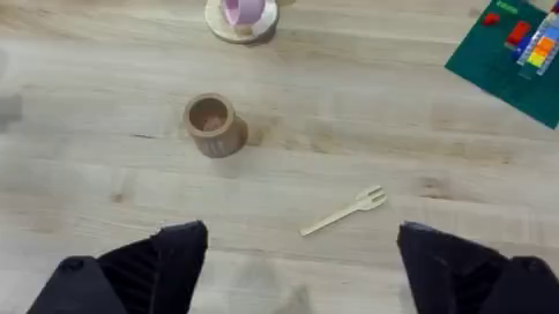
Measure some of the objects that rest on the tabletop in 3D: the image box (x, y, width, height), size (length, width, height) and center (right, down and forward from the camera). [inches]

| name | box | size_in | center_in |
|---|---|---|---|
| brown wooden cup | [184, 94, 63, 64] | [2.6, 2.4, 2.3] | [-2.9, -1.3, 20.3] |

